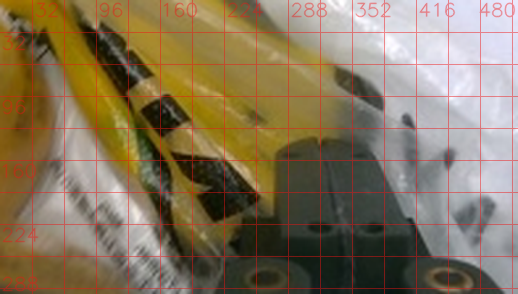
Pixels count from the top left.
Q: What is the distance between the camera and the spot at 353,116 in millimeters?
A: around 113 mm
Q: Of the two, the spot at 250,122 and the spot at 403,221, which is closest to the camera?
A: the spot at 403,221
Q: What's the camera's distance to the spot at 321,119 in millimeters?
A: around 114 mm
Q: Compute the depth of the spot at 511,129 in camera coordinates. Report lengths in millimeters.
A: around 100 mm
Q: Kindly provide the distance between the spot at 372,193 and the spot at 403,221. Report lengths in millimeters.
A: around 9 mm
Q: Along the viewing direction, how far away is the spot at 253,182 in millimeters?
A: around 104 mm
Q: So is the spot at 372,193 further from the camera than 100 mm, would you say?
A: nope
